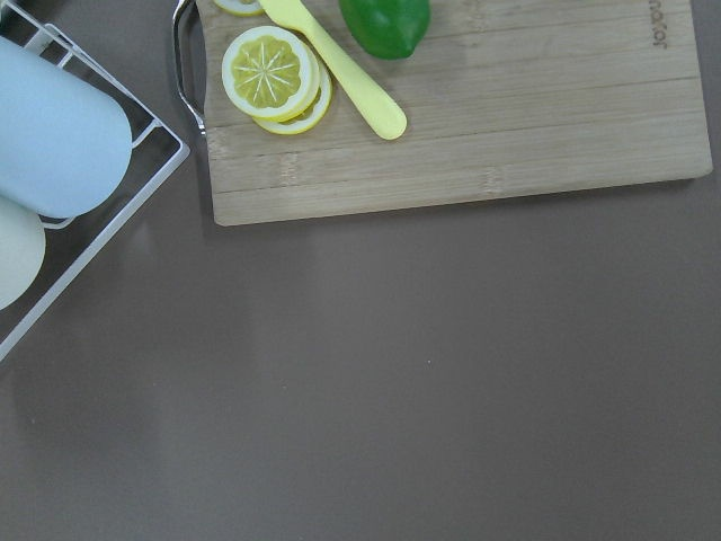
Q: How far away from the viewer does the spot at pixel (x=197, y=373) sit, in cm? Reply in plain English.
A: Depth: 36.1 cm.
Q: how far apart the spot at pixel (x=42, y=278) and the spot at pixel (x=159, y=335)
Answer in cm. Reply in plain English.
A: 9.1 cm or so.
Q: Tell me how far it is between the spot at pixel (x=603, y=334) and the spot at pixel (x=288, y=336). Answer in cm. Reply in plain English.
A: It's about 21.4 cm.
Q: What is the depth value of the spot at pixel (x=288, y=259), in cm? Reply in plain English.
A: The depth is 36.2 cm.
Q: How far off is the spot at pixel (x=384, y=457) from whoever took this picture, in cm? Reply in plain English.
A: 35.6 cm from the camera.
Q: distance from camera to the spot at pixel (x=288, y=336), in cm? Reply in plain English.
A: The camera is 36.1 cm from the spot at pixel (x=288, y=336).
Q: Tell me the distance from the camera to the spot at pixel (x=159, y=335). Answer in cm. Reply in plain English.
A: Roughly 36.3 cm from the viewpoint.
